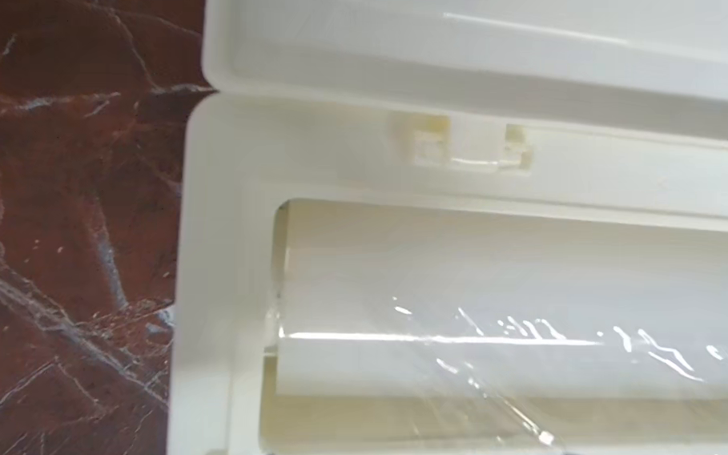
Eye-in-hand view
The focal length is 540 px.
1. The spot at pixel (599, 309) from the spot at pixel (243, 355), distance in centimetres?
Approx. 8.9cm
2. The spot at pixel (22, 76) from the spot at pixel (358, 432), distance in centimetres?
Approx. 14.9cm
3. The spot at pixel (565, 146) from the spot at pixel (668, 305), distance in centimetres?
Approx. 5.3cm
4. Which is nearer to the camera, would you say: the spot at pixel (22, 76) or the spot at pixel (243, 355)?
The spot at pixel (243, 355)
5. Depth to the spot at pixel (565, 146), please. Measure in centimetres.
Approx. 12.3cm
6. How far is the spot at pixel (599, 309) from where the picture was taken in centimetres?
Approx. 13.8cm
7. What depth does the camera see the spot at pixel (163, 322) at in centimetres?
Approx. 19.7cm
